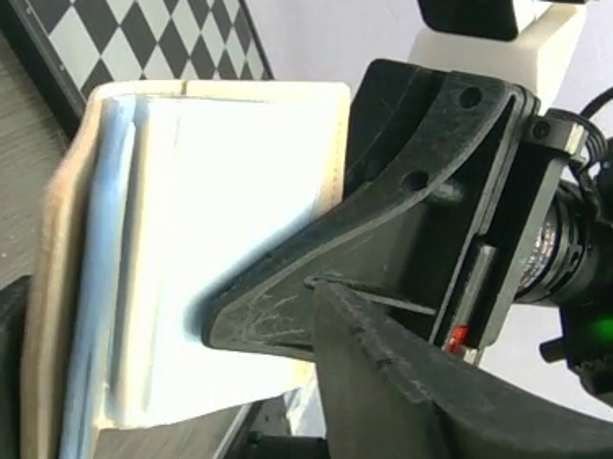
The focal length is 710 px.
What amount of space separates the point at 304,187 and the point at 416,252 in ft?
0.20

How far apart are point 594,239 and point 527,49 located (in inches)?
3.59

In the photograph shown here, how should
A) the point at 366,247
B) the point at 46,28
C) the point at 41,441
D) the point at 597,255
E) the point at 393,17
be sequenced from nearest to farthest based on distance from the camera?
the point at 41,441 < the point at 366,247 < the point at 597,255 < the point at 46,28 < the point at 393,17

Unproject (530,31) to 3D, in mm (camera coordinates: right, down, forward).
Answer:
(75, -68, 252)

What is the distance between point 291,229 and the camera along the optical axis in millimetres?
190

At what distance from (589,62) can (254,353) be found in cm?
61.9

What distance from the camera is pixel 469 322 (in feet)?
0.80

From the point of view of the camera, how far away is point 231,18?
62.3cm

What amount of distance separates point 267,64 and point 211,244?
0.57m

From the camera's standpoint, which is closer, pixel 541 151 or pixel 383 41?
pixel 541 151

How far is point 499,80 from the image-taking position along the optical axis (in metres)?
0.23

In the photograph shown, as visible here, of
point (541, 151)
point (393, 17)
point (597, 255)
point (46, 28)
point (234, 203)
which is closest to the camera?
point (234, 203)

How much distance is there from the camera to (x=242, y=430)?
58.6cm

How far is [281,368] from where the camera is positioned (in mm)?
194

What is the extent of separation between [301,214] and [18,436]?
0.10 m

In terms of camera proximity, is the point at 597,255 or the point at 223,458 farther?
the point at 223,458

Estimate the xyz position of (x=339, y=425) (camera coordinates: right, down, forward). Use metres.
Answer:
(0.005, 0.031, 0.114)

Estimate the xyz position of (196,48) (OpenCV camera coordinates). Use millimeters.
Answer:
(-86, -142, 542)

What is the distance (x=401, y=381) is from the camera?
90mm

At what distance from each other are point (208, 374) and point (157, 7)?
14.77 inches

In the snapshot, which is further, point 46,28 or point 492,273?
point 46,28

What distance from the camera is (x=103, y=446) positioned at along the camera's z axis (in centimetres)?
40.2

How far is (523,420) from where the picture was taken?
0.246 ft
